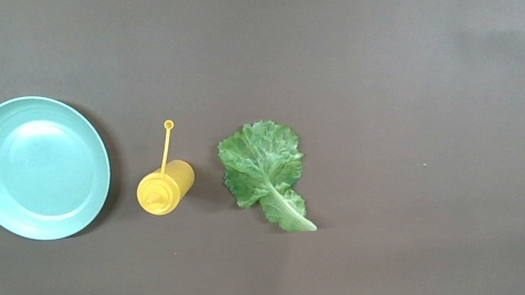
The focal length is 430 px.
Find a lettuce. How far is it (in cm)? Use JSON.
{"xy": [265, 170], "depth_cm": 59.0}
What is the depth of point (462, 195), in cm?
61.4
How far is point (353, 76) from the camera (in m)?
0.58
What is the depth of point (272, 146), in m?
0.59
